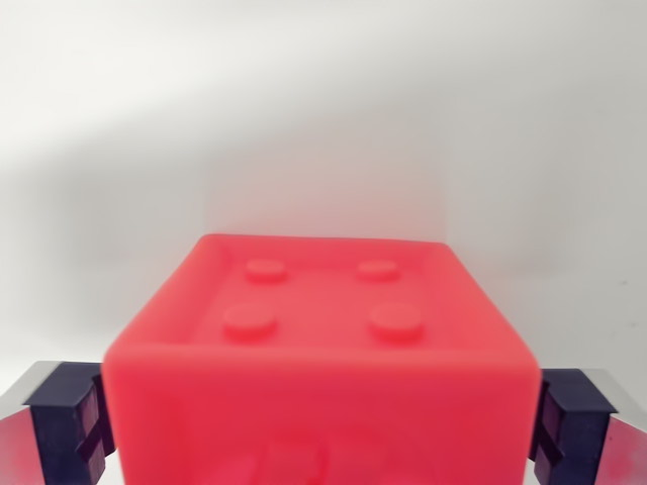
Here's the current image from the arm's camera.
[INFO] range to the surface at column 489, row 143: 10.6 centimetres
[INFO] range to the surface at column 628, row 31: 9.9 centimetres
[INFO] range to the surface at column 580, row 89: 10.2 centimetres
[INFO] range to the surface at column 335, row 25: 9.9 centimetres
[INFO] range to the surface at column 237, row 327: 7.1 centimetres
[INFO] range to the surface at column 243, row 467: 6.9 centimetres
